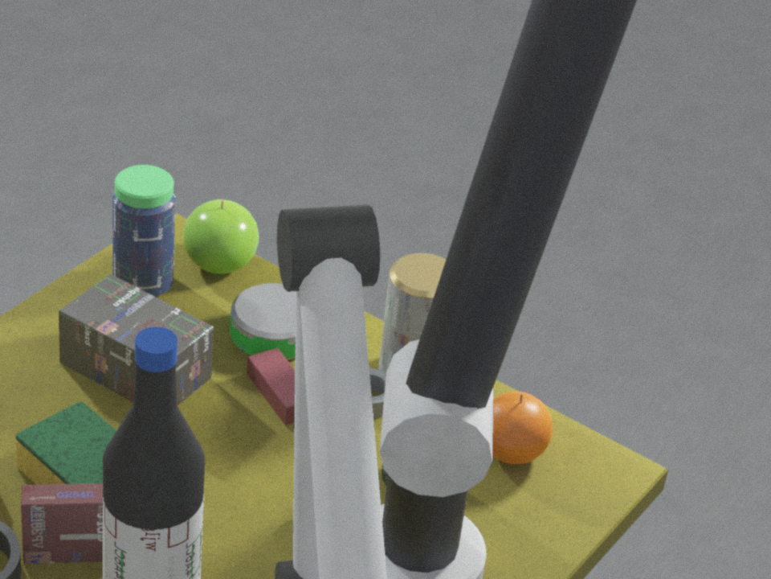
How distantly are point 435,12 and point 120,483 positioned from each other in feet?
8.42

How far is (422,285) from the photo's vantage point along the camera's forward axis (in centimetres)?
166.8

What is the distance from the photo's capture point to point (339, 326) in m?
1.19

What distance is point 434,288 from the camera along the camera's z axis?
166.6cm

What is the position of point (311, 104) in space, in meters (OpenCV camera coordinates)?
(-0.141, -0.349, 3.455)

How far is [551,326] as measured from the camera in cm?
298.8

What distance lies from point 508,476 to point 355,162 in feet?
5.63

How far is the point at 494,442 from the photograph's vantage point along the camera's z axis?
1.64 m

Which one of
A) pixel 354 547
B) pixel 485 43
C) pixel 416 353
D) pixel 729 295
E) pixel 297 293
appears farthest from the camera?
pixel 485 43

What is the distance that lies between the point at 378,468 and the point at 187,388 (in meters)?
0.20

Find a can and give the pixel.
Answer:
(264, 320)

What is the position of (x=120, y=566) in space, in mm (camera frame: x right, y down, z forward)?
(-202, 210, 1388)

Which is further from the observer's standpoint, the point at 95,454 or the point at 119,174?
the point at 119,174

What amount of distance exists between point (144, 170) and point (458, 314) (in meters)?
0.53

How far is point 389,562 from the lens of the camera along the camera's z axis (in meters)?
1.51

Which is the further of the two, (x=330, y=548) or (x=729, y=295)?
(x=729, y=295)

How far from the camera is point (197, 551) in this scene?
4.604 ft

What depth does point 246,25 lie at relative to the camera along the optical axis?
3670mm

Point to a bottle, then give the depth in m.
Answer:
(153, 475), 1.329 m
